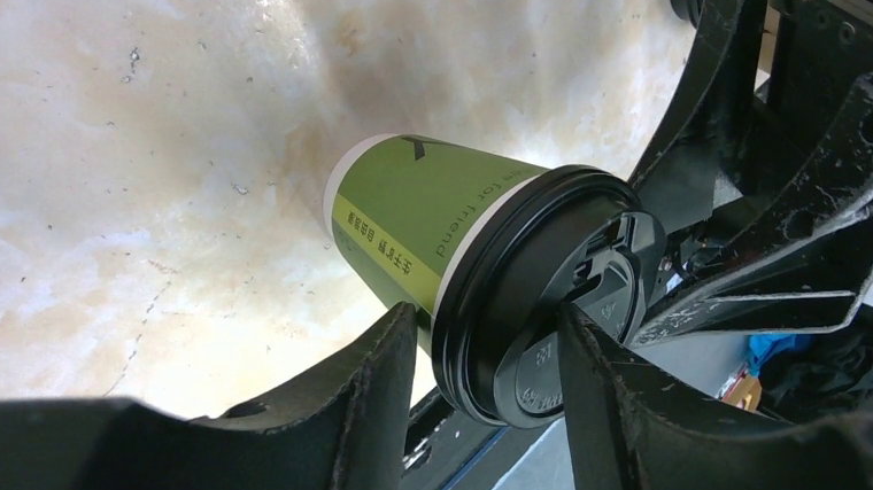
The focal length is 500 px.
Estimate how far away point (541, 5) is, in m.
0.248
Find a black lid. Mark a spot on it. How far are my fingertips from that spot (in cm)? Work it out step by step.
Where the fingertips would meet: at (485, 314), depth ≈ 14.9 cm
Black lid: at (568, 247), depth ≈ 13.3 cm
Ahead = object depth - fingertip depth = 13.3 - 14.9 = -1.6 cm
Right of the fingertips ≈ 2.2 cm
Down from the fingertips ≈ -2.0 cm
Total distance = sqrt(ahead^2 + right^2 + down^2) = sqrt((-1.6)^2 + 2.2^2 + (-2.0)^2) = 3.4 cm
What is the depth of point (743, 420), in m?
0.064
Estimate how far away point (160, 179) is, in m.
0.167
